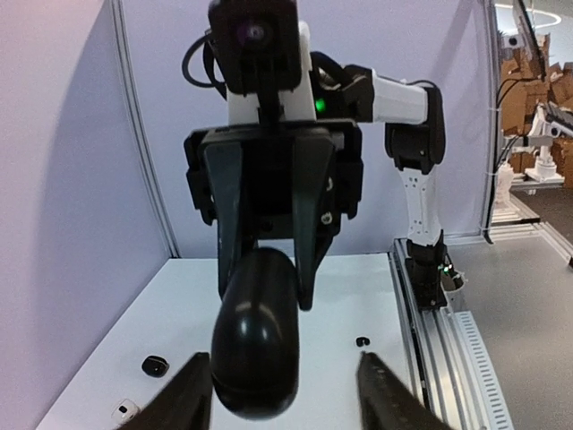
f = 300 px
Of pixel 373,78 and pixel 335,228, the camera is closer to pixel 335,228.
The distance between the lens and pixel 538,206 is 902 millimeters.
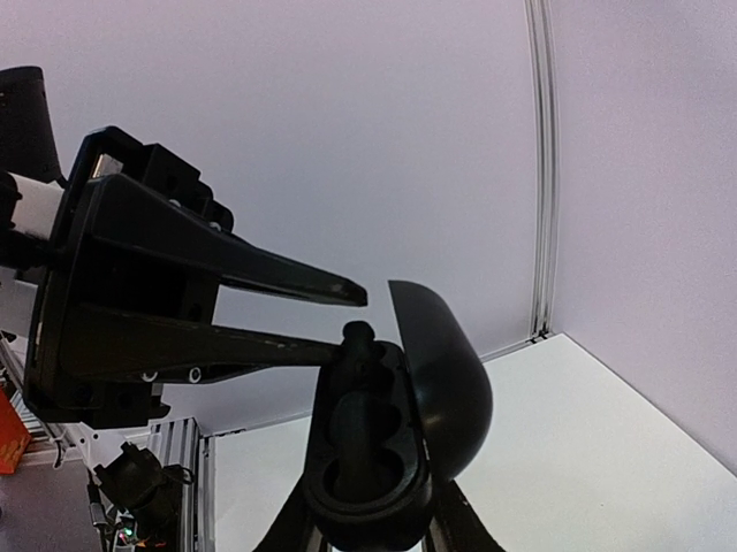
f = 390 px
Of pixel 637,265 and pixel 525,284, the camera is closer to pixel 637,265.
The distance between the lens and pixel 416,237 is 645 millimeters.
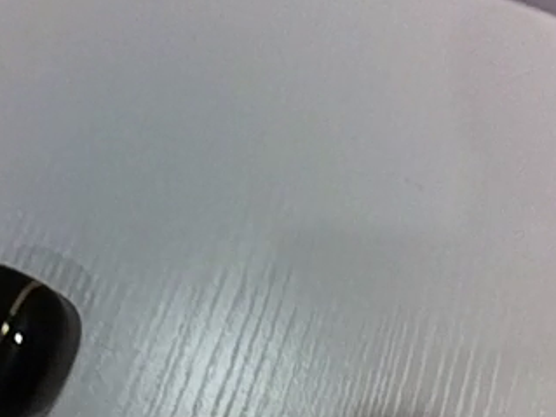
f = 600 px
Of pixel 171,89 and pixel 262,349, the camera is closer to pixel 262,349.
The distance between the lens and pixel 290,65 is 225 millimeters.
